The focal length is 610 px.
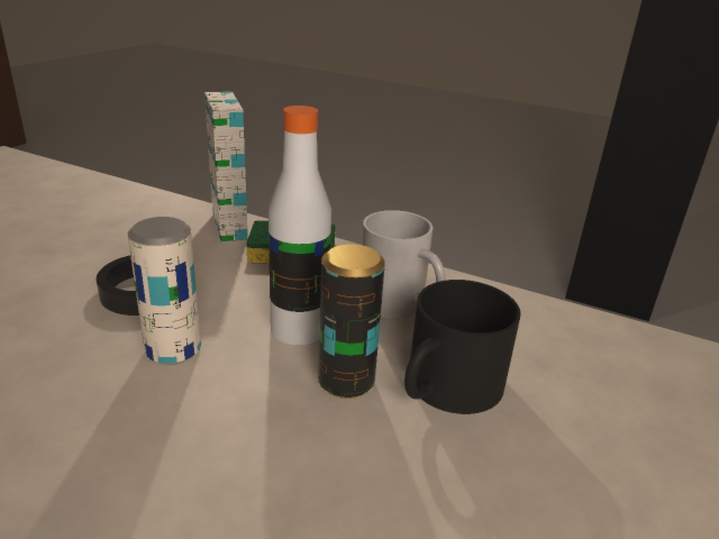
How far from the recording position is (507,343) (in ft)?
1.699

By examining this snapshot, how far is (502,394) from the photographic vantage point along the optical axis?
1.846ft

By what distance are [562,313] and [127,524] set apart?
1.627 ft

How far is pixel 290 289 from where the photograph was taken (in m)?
0.587

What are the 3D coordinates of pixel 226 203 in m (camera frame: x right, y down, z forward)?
(-0.171, -0.084, 0.783)

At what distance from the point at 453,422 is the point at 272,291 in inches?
8.44

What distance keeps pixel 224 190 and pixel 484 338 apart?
0.417 meters

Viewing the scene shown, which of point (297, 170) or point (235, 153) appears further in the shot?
point (235, 153)

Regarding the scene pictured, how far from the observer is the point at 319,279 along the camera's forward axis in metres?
0.591

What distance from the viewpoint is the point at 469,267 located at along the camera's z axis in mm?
2398

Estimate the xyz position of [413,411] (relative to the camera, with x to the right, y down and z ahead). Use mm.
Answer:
(48, 126, 542)

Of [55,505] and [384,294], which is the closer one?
[55,505]

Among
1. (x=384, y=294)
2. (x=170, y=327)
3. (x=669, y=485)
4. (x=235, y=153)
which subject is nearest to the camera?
(x=669, y=485)

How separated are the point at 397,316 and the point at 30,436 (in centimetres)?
36.4

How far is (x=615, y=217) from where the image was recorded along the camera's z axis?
2025 millimetres

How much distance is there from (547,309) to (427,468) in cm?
29.6

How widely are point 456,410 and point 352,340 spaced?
116 millimetres

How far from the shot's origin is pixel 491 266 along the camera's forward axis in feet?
7.928

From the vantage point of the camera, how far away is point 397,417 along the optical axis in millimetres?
534

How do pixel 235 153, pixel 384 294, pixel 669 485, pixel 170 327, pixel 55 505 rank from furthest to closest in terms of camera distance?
pixel 235 153
pixel 384 294
pixel 170 327
pixel 669 485
pixel 55 505

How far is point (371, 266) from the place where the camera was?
1.616 feet

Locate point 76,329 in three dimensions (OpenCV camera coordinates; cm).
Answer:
(-28.8, 6.1, 62.1)
